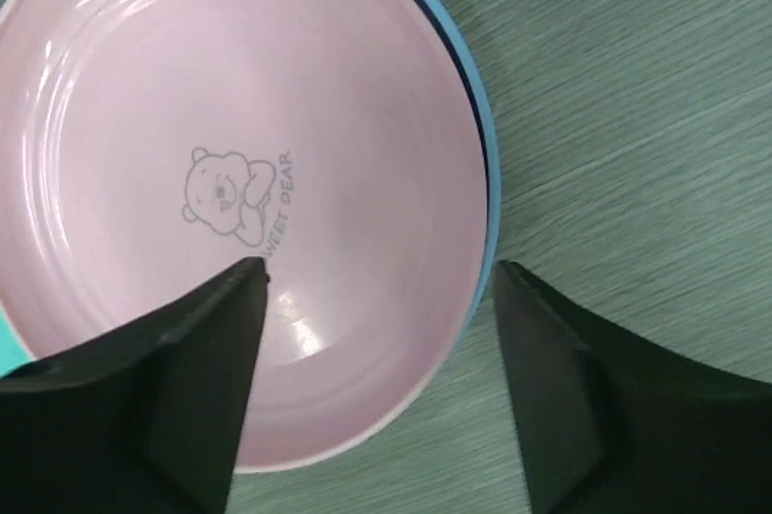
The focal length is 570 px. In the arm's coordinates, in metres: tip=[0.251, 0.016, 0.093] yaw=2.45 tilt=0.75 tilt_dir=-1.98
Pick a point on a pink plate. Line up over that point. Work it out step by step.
Pink plate: pixel (208, 87)
Spot straight below the gripper: (414, 236)
Error right in the image ≈ -0.077 m
Error up in the image ≈ 0.051 m
Image right, in the arm's axes = (cos(yaw), sin(yaw)) = (cos(2.45), sin(2.45)) = (-0.770, 0.638)
Image up, in the arm's axes = (-sin(yaw), cos(yaw)) = (-0.638, -0.770)
Move = error right · image right + error up · image up = -0.077 · (-0.770, 0.638) + 0.051 · (-0.638, -0.770) = (0.027, -0.088) m
Target = tip + move = (0.251, 0.016) + (0.027, -0.088) = (0.278, -0.072) m
Distance to move = √(0.027² + (-0.088)²) = 0.092 m
Lined up already (within 0.02 m)? 0.092 ≥ 0.02, so no
